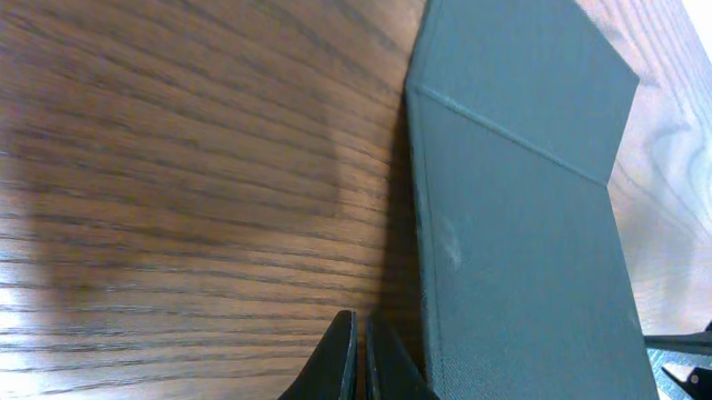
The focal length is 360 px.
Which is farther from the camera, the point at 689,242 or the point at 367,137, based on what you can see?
the point at 689,242

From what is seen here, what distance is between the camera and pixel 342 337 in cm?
7.6

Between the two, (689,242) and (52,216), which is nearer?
(52,216)

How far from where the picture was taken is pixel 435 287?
111mm

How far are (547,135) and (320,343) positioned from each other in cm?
17.0

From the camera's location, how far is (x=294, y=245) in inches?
4.65

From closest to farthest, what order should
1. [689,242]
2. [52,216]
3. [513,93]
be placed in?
[52,216], [513,93], [689,242]

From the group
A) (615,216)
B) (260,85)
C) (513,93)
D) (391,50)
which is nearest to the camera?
(260,85)

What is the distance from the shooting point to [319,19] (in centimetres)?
10.7

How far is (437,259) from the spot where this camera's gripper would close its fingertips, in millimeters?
36

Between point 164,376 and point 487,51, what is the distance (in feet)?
0.54

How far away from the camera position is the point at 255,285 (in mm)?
113

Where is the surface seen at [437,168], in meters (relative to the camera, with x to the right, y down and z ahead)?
(0.028, -0.012, 0.130)

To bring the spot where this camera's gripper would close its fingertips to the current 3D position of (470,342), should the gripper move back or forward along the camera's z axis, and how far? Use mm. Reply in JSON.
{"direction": "forward", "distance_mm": 18}

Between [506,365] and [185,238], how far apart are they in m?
0.11

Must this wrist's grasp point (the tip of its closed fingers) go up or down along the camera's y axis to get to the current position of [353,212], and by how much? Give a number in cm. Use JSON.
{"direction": "up", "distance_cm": 3.0}

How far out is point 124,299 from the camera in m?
0.09

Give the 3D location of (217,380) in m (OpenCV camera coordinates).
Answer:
(-0.044, 0.056, 0.111)

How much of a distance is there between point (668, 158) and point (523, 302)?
29.6cm

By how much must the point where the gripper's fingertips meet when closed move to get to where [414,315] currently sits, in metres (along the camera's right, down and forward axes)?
(0.026, 0.017, 0.066)

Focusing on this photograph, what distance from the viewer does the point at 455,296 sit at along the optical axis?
4.57 inches

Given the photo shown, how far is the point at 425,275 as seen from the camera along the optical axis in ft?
0.36

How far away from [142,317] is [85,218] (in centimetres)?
3.0

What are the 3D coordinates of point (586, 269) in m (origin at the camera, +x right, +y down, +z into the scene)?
(0.120, 0.036, 0.188)

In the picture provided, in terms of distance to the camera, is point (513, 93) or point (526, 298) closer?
point (526, 298)

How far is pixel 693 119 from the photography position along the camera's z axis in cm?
34.7

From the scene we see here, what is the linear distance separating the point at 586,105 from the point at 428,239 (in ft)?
0.53
